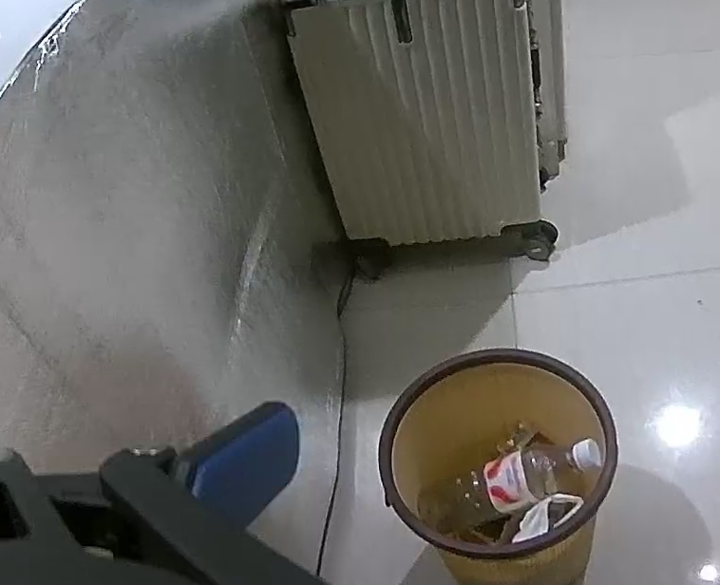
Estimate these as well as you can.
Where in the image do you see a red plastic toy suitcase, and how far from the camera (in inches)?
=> I'd need a view that shows the red plastic toy suitcase, and this one doesn't.
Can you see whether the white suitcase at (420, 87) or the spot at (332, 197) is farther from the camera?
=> The spot at (332, 197).
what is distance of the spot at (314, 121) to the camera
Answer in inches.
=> About 41.6in.
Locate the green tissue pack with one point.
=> I can't see the green tissue pack here.
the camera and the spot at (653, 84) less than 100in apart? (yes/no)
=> Yes.
